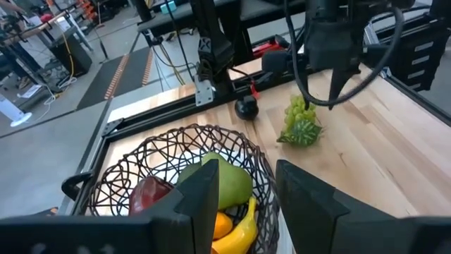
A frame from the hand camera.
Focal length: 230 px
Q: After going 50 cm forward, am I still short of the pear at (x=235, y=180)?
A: Nope
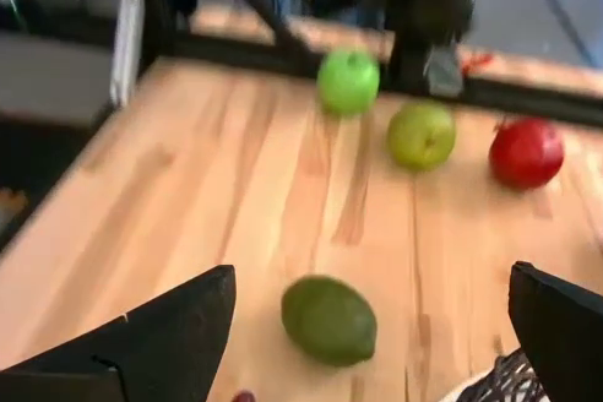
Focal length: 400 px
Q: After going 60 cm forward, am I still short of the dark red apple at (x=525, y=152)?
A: Nope
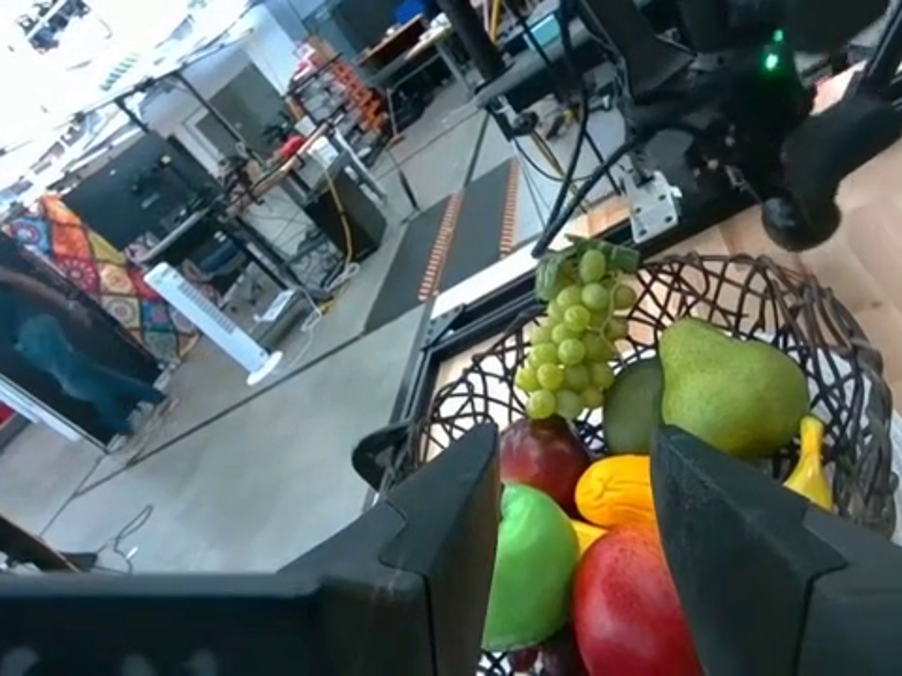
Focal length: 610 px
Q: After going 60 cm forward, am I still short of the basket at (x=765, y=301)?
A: Nope
